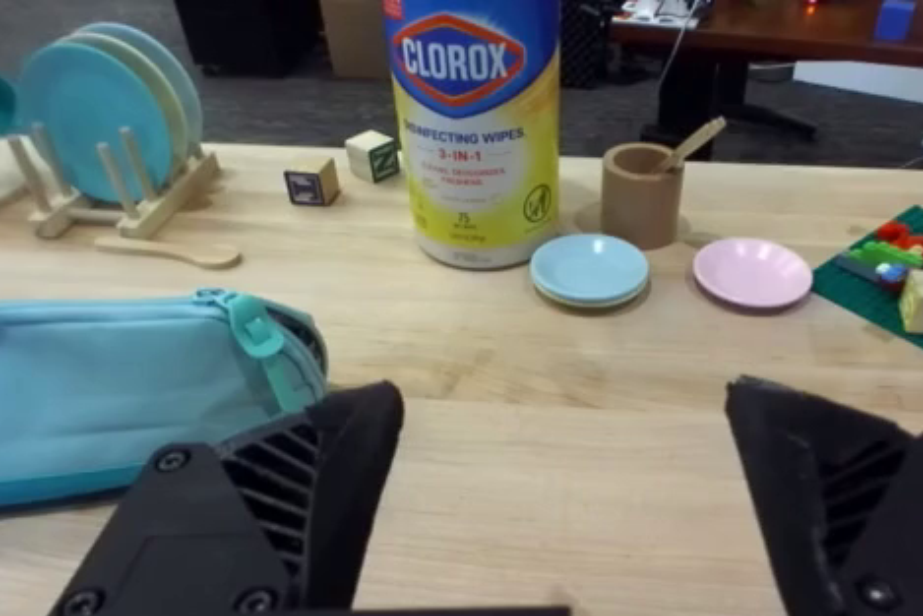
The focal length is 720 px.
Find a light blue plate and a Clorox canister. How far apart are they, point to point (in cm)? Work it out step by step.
Light blue plate: pixel (587, 266), depth ≈ 49.0 cm
Clorox canister: pixel (475, 48), depth ≈ 40.5 cm
Difference in the image plane ≈ 13.2 cm
Depth difference = 49.0 − 40.5 = 8.5 cm
Straight-line distance = √(difference in the image plane² + depth difference²) = √(13.2² + 8.5²) = 15.7 cm
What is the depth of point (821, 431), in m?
0.151
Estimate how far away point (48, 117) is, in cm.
52.8
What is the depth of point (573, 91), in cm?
300.2
